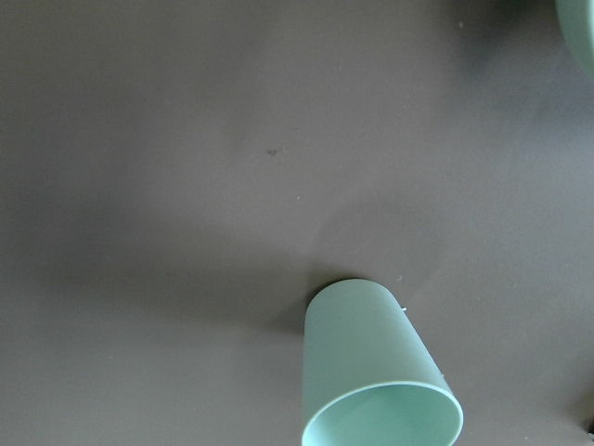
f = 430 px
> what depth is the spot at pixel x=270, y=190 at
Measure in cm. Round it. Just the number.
22
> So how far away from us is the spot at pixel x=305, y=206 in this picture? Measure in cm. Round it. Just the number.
23
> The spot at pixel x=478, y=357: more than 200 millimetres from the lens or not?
yep
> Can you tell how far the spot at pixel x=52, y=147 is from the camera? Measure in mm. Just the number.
202
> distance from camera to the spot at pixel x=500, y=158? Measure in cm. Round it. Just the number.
22
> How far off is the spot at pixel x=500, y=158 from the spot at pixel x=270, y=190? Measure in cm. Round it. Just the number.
12
